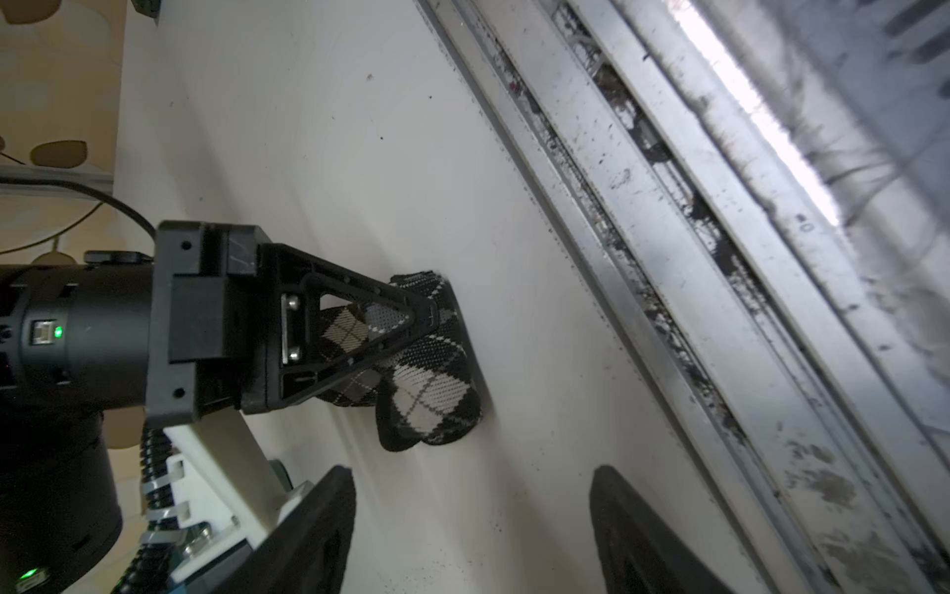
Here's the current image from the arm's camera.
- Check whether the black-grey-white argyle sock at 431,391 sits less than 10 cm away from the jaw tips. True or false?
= true
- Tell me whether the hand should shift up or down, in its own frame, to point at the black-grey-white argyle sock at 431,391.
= down
